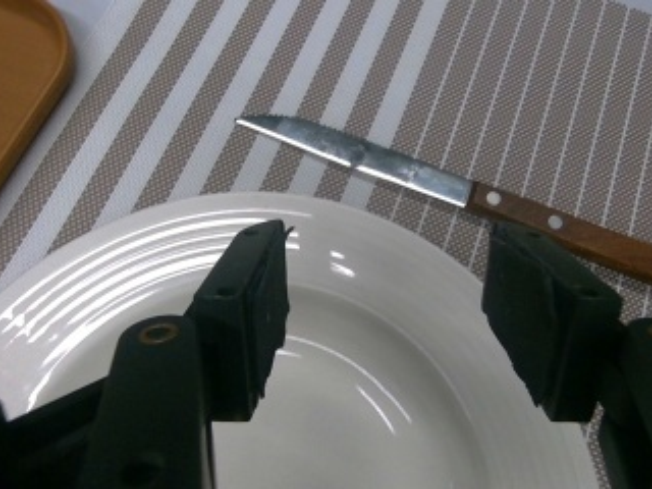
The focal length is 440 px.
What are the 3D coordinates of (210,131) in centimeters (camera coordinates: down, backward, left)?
(-5.0, -19.7, 5.0)

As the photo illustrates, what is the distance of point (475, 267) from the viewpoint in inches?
7.17

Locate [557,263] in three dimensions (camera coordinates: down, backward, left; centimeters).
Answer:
(0.4, -8.1, -4.4)

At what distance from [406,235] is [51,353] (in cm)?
12.1

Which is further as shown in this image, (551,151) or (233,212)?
(551,151)

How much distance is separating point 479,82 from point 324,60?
0.243 feet

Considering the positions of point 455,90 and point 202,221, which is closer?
point 202,221

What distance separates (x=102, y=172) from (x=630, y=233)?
23.0cm

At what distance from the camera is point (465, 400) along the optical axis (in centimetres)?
14.4

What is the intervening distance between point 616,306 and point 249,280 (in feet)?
0.201

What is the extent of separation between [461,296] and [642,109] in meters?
0.146

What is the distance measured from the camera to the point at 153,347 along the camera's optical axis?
6.9 cm

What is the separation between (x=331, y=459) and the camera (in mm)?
155

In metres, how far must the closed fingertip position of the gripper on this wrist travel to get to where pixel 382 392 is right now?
0.063

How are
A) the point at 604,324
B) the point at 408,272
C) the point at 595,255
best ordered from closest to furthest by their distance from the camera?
the point at 604,324, the point at 408,272, the point at 595,255

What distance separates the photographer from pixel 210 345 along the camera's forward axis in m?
0.075

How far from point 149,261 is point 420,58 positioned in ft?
0.499

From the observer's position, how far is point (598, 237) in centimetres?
17.7

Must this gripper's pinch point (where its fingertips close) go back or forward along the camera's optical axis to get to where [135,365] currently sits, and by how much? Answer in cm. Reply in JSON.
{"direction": "back", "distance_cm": 4.7}

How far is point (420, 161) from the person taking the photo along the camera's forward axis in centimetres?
19.1

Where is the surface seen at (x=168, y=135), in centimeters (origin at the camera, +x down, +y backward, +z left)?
(-4.7, -19.6, 6.8)

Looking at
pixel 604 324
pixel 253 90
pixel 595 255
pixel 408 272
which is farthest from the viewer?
pixel 253 90

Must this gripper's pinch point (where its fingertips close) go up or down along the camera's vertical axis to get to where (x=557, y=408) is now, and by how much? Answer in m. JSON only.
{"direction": "down", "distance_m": 0.021}

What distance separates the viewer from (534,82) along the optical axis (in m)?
0.206

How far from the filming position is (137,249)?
151 millimetres

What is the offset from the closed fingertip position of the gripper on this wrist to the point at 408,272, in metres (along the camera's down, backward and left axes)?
(0.001, -0.038, -0.013)
